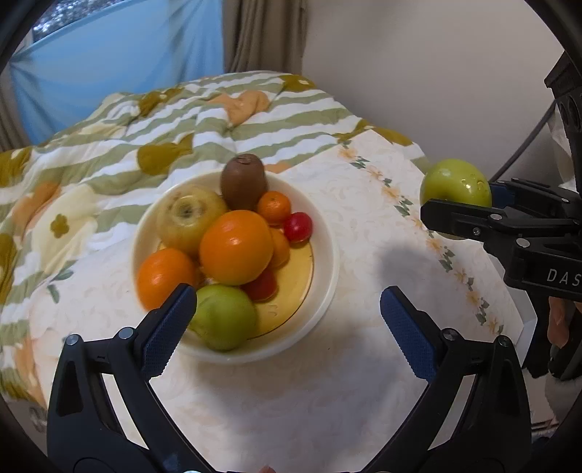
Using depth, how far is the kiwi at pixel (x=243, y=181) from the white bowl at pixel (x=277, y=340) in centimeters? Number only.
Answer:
14.2
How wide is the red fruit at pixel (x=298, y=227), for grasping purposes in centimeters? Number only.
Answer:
3.0
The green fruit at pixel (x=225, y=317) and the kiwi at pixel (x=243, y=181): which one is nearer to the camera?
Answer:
green fruit
